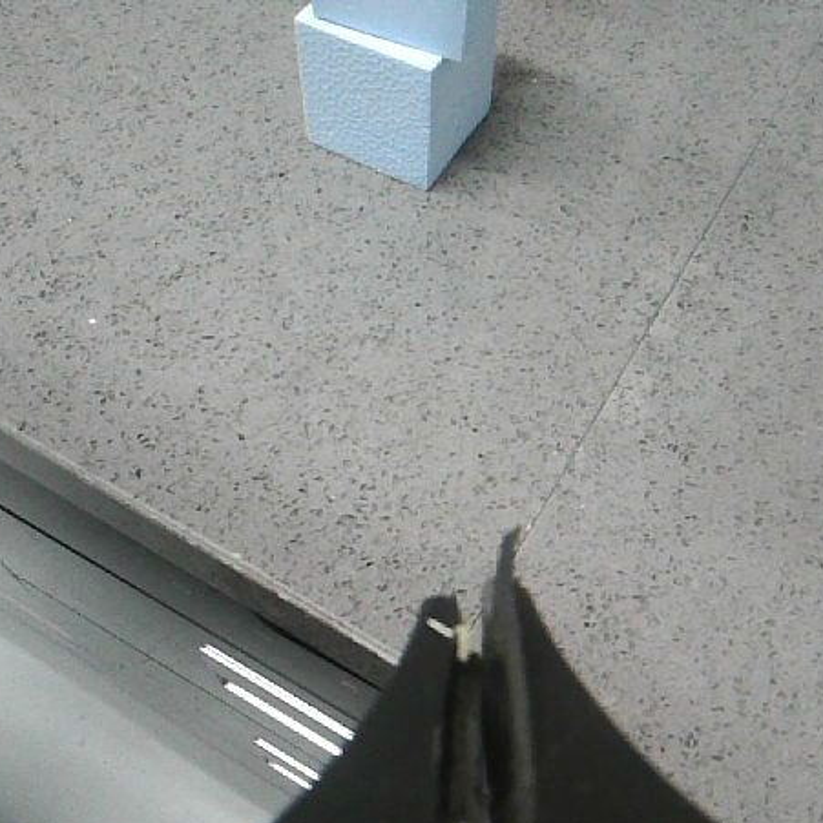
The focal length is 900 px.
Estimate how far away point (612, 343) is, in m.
0.344
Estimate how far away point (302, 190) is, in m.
0.375
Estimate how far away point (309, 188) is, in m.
0.376
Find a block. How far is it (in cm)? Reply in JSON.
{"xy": [396, 108], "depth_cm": 35.2}
